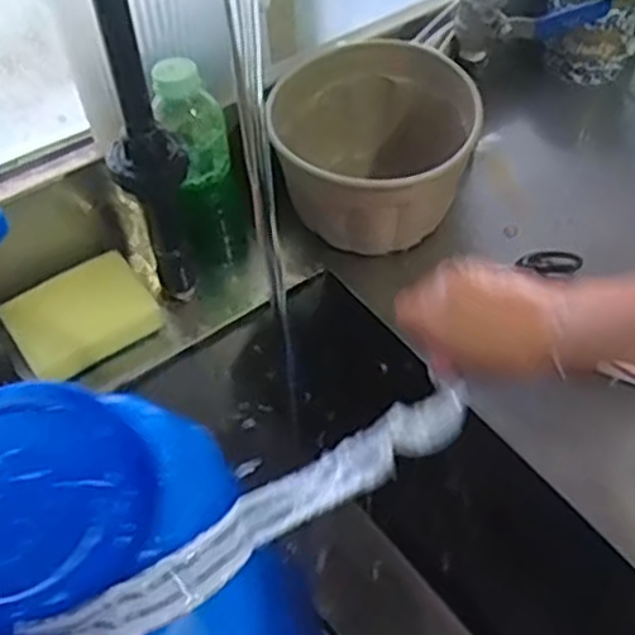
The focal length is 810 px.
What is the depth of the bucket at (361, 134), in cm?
67.7
